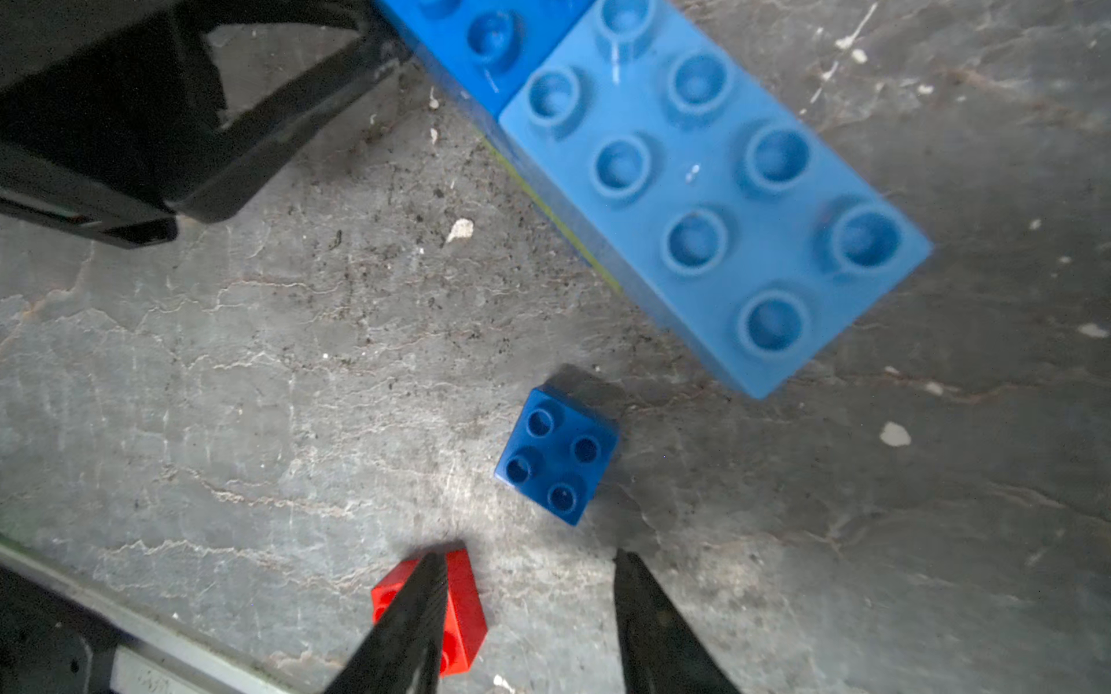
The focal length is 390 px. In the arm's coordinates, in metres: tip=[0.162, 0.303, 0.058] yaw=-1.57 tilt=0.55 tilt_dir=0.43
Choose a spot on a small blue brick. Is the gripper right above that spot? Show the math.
Small blue brick: pixel (561, 446)
Where the gripper would land: (559, 524)
Error right in the image ≈ -0.001 m
Error up in the image ≈ 0.022 m
Image right, in the arm's axes = (cos(yaw), sin(yaw)) = (cos(-1.57), sin(-1.57)) = (0.001, -1.000)
Image up, in the arm's axes = (-sin(yaw), cos(yaw)) = (1.000, 0.001)
Move = error right × image right + error up × image up = -0.001 × (0.001, -1.000) + 0.022 × (1.000, 0.001) = (0.022, 0.001) m
New position = tip + move = (0.162, 0.303) + (0.022, 0.001) = (0.184, 0.304) m
Distance to move = √(0.022² + 0.001²) = 0.022 m
Lined up (within 0.02 m)? 0.022 ≥ 0.02, so no
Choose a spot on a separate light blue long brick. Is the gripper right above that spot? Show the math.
Separate light blue long brick: pixel (738, 229)
Where the gripper would land: (559, 524)
Error right in the image ≈ 0.038 m
Error up in the image ≈ 0.067 m
Image right, in the arm's axes = (cos(yaw), sin(yaw)) = (cos(-1.57), sin(-1.57)) = (0.001, -1.000)
Image up, in the arm's axes = (-sin(yaw), cos(yaw)) = (1.000, 0.001)
Move = error right × image right + error up × image up = 0.038 × (0.001, -1.000) + 0.067 × (1.000, 0.001) = (0.067, -0.038) m
New position = tip + move = (0.162, 0.303) + (0.067, -0.038) = (0.229, 0.265) m
Distance to move = √(0.067² + (-0.038)²) = 0.077 m
Lined up (within 0.02 m)? 0.077 ≥ 0.02, so no
